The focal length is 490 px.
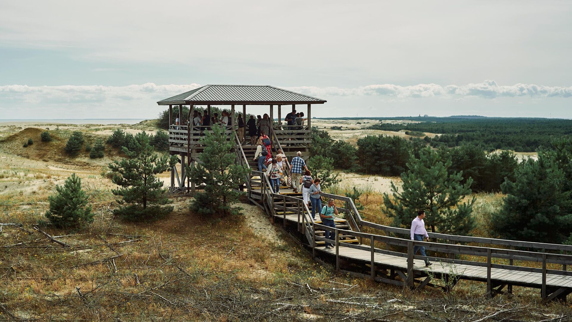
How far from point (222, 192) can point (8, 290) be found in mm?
8829

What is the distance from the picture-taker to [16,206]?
70.5ft

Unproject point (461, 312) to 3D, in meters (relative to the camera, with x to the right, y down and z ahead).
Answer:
(4.22, 3.65, 11.77)

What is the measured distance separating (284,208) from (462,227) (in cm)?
742

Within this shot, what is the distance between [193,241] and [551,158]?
17540 mm

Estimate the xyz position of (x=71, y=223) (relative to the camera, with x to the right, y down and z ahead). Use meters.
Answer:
(-8.08, 2.34, 18.39)

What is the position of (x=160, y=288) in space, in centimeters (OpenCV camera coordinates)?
(-341, 347, 1329)

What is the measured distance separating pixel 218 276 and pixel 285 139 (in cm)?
1228

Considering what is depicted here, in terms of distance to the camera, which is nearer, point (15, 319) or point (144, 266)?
point (15, 319)

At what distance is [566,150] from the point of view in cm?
2597

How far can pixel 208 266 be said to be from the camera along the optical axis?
15.6m

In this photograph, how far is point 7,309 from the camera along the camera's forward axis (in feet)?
38.3

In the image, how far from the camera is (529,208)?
23.2 meters

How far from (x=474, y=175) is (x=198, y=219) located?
90.3 feet

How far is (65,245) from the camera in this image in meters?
16.5

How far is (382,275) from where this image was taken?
52.0 feet

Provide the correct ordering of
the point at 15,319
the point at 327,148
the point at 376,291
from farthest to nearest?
1. the point at 327,148
2. the point at 376,291
3. the point at 15,319

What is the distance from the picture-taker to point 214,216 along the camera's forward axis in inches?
818

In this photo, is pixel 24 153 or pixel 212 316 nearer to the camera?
pixel 212 316

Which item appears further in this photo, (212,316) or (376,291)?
(376,291)

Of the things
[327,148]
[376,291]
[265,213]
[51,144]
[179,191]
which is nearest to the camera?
[376,291]

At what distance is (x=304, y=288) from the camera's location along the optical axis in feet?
45.2

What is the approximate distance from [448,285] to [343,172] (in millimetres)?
34245
